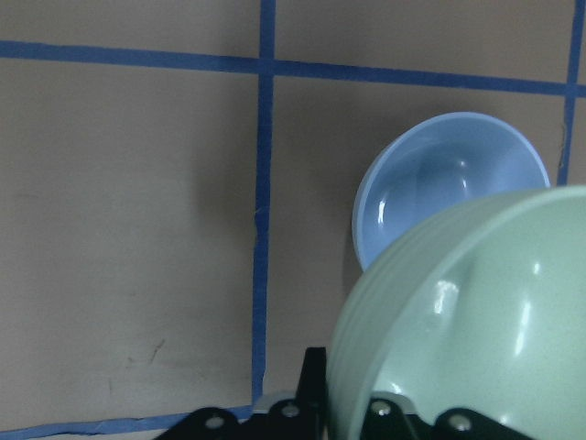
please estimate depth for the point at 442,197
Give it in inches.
The point at 442,197 sits about 12.1 inches away.

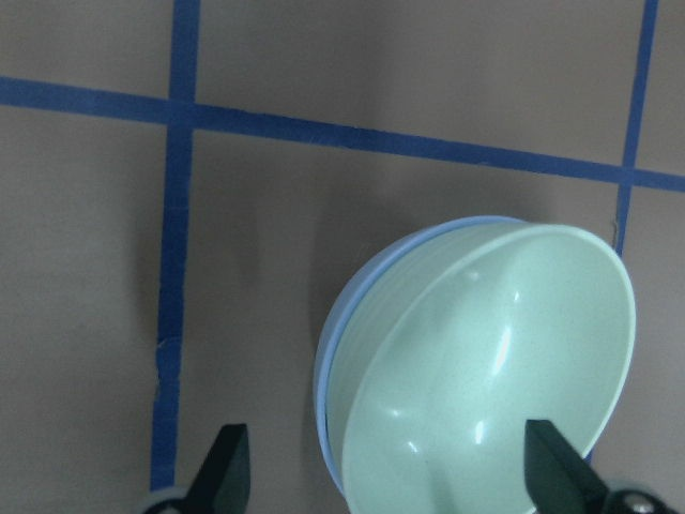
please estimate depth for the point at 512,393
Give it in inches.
The point at 512,393 sits about 9.5 inches away.

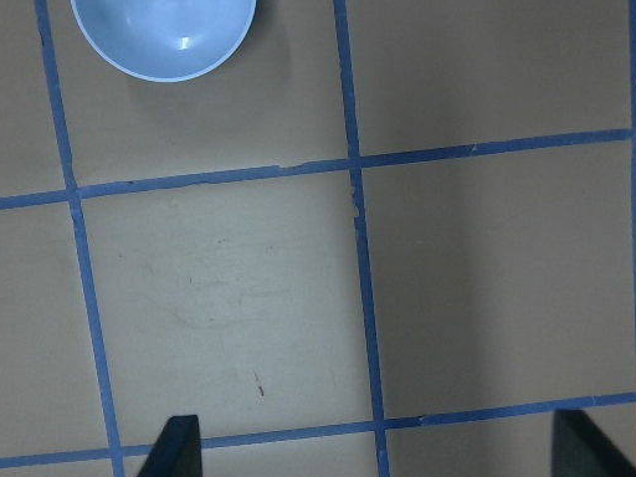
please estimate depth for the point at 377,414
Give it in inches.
The point at 377,414 sits about 20.7 inches away.

